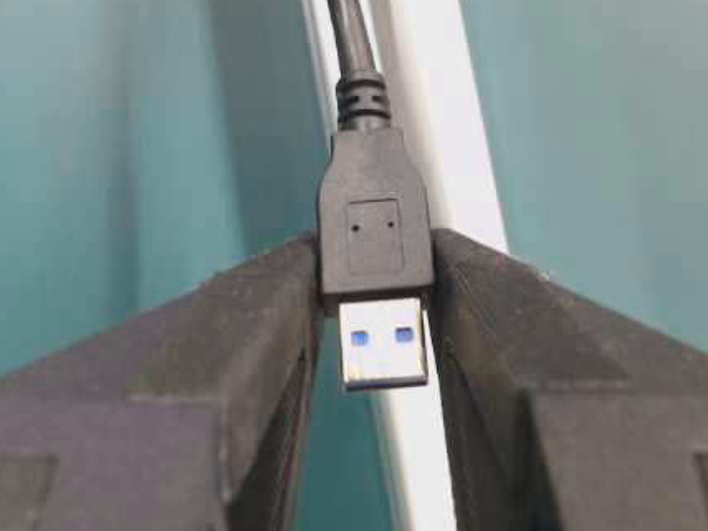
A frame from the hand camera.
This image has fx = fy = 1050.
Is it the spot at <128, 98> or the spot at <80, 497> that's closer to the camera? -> The spot at <80, 497>.
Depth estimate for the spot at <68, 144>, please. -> 23.1 cm.
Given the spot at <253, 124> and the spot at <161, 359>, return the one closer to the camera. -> The spot at <161, 359>.
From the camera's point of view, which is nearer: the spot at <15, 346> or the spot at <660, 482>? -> The spot at <660, 482>.
